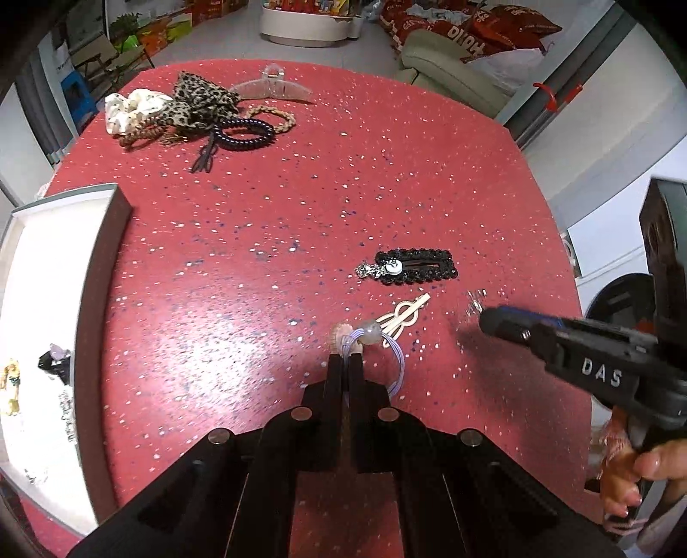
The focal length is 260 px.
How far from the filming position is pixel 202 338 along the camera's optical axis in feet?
0.528

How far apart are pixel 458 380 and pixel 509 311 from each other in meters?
0.084

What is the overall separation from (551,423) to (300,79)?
22.33 inches

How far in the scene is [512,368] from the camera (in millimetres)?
219

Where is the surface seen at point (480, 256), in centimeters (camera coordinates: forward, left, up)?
(25.2, -14.1, 3.9)

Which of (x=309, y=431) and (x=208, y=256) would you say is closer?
(x=309, y=431)

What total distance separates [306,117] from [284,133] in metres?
0.045

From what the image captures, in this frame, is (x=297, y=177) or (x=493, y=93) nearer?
(x=297, y=177)

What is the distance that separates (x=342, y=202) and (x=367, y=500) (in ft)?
0.803

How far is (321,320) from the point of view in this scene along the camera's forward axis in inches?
7.37

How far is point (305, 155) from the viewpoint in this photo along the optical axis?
237 mm

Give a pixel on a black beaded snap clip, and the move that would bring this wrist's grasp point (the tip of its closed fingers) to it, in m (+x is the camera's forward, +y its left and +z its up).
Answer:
(414, 265), offset (0.087, -0.058, 0.058)

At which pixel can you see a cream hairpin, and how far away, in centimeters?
(402, 317), 20.1 centimeters

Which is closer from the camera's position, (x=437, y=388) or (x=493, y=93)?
(x=437, y=388)

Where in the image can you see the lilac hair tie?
[389,356]

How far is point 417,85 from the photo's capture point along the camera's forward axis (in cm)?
80.3

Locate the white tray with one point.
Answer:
(110, 257)

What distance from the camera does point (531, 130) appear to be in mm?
670

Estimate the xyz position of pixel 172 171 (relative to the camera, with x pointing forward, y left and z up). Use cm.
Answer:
(19.5, 16.7, 11.7)

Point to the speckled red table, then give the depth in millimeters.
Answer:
(301, 180), 224 millimeters

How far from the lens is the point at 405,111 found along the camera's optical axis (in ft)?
1.050

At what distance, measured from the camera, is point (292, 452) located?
6.3cm
